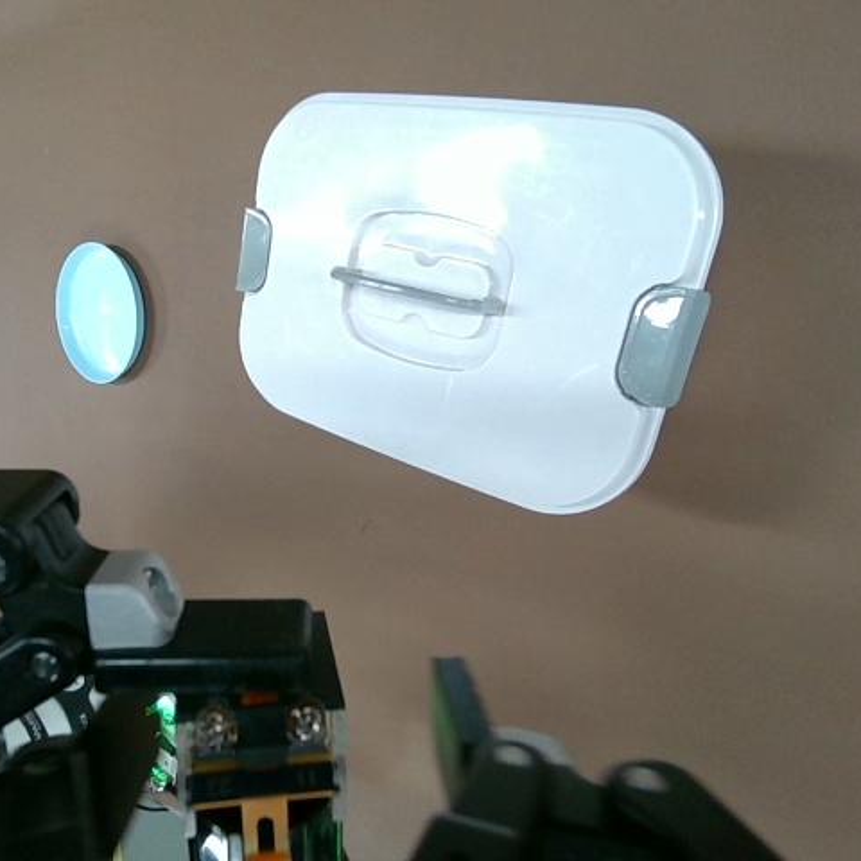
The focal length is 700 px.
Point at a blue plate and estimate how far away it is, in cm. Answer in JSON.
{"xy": [103, 314], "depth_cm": 92.4}
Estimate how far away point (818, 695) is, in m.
0.489
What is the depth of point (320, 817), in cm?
11.6
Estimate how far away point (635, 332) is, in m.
0.383
